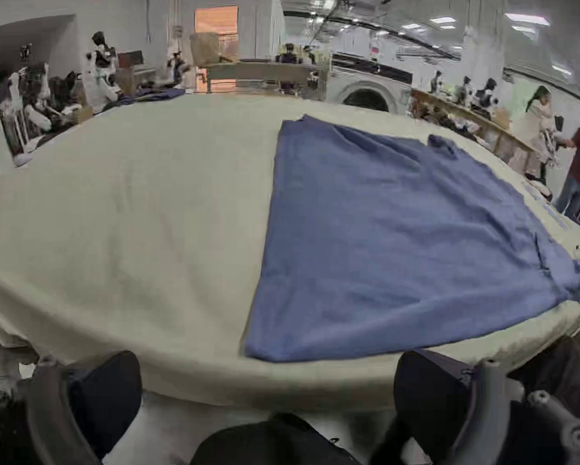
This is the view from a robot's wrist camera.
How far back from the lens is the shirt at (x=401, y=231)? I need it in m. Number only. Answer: 0.243
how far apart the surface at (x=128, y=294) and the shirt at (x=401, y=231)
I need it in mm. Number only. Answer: 272
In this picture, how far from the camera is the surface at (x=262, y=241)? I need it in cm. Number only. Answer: 20.9
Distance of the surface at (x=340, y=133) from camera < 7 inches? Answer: no
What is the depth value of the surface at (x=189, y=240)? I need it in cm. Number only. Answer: 19.8
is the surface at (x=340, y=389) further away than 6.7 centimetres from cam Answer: yes
